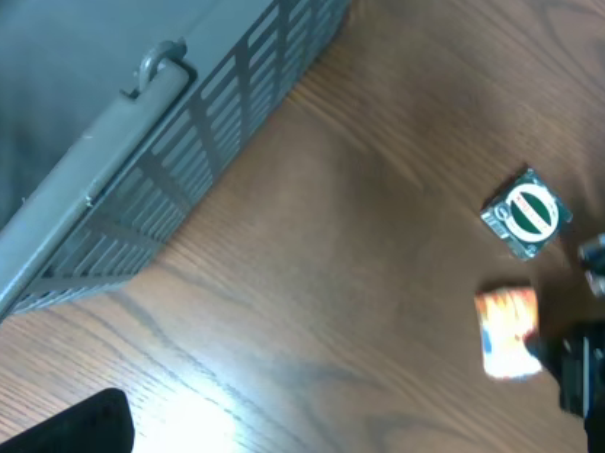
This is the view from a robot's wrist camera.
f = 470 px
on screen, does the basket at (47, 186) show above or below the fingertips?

In the photo, the basket at (47, 186) is above the fingertips.

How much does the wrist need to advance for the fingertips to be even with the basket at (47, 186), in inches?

Looks like 3.4 in.

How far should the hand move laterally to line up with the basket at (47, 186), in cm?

10.6 cm left to line up with the basket at (47, 186).

